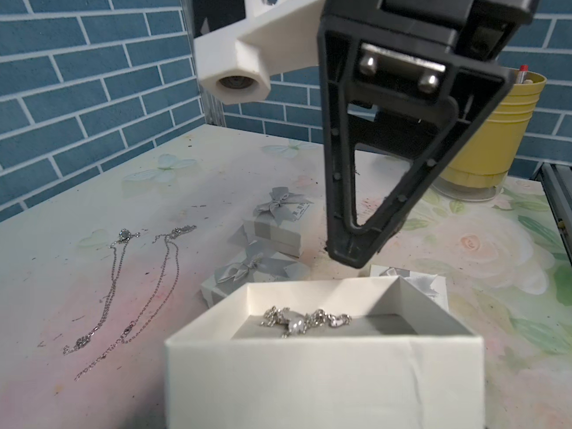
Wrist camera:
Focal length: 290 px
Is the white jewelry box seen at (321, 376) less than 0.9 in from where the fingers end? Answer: Nope
